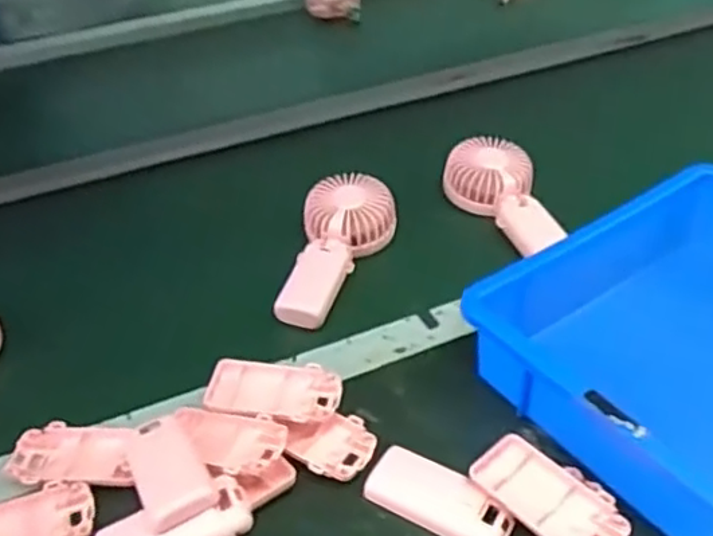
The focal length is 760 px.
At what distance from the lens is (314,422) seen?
537 millimetres

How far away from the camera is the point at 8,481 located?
1.648 feet

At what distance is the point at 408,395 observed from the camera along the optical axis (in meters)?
0.58

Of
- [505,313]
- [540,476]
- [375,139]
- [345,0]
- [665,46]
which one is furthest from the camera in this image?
[345,0]

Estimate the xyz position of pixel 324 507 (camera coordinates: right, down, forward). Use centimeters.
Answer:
(-2.1, 15.7, 50.0)

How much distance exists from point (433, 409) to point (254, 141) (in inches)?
16.46

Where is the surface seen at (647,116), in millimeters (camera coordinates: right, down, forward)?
(407, -213, 1072)

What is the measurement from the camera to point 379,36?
1165 millimetres

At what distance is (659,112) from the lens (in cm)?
107.2

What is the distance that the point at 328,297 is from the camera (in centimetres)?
65.8

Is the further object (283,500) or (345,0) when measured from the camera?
(345,0)

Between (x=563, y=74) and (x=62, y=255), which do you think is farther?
(x=563, y=74)

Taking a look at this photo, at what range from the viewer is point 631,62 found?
1.05 meters

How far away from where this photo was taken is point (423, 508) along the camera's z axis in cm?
49.3

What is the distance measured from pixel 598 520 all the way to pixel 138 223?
0.54m

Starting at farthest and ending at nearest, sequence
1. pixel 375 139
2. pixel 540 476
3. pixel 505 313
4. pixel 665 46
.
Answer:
1. pixel 665 46
2. pixel 375 139
3. pixel 505 313
4. pixel 540 476

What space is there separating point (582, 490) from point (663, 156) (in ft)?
2.42

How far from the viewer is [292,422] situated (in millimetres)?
531

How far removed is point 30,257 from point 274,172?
12.07 inches

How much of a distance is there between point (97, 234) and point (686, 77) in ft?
2.67

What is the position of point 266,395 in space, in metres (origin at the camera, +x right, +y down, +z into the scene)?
(-0.066, 0.093, 0.553)

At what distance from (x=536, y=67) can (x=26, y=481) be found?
31.04 inches

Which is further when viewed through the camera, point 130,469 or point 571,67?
point 571,67
